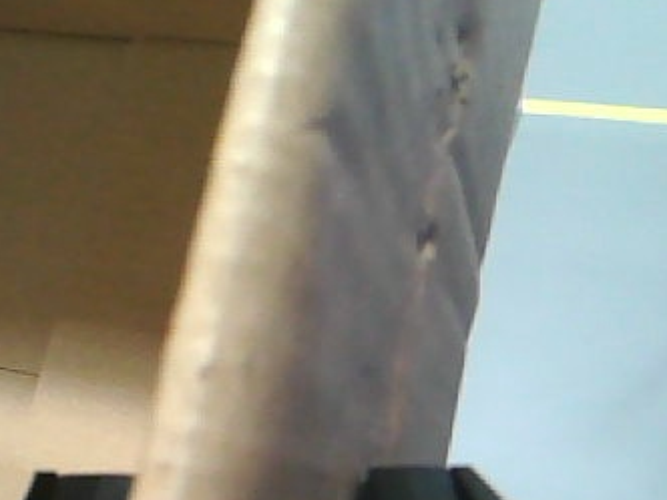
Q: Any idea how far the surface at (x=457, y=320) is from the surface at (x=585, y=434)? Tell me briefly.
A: Roughly 138.7 centimetres.
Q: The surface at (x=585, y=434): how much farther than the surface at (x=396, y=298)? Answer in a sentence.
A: Depth difference is 136.5 centimetres.
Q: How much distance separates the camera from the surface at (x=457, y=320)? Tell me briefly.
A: Maybe 16.3 centimetres.
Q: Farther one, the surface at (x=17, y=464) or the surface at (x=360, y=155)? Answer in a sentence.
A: My answer is the surface at (x=17, y=464).
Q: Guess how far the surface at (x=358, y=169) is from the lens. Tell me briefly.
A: Roughly 9.4 centimetres.
